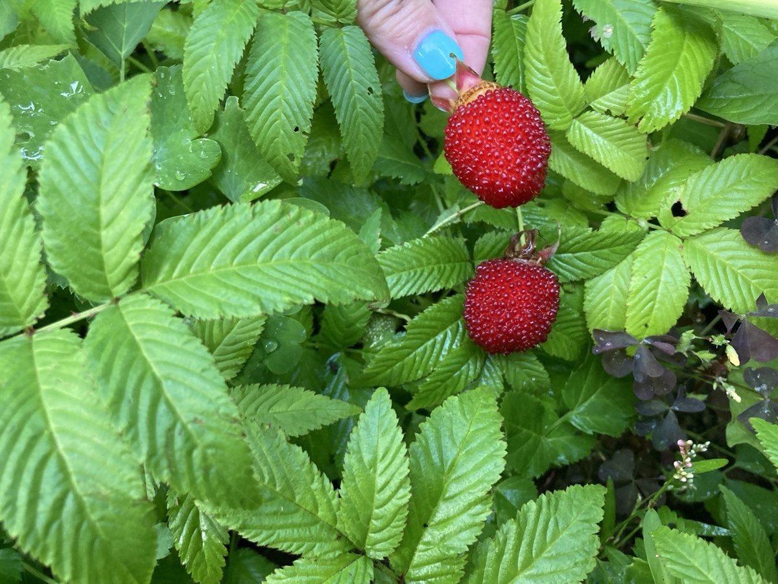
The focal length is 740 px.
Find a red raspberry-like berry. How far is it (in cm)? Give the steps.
Location: (498, 145)
Endpoints: (476, 85), (520, 204)
Apparent size = sqrt((520 - 476)**2 + (204 - 85)**2) = 127 px
True size ~ 3.1 cm
Distance from the camera = focal length * true size / apparent size = 740 * 3.1 / 127 = 18.1 cm
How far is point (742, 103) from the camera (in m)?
0.194
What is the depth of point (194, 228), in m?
0.141
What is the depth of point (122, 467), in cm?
12.4
